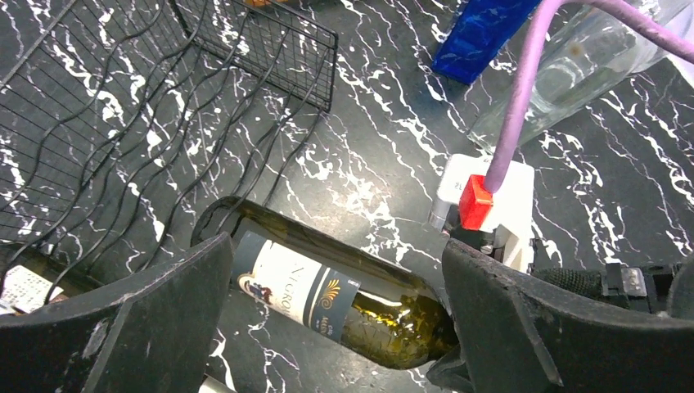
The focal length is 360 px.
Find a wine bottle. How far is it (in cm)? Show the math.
Location: (355, 298)
Edge pixels: (305, 325), (346, 246)
Size in pixels = sqrt((346 - 305)^2 + (325 - 246)^2) = 89 px
Real size: about 6.8 cm
Distance from the camera = focal length * real size / size in pixels = 360 * 6.8 / 89 = 27.5 cm
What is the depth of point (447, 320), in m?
0.26
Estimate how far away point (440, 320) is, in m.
0.26
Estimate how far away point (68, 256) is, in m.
0.37
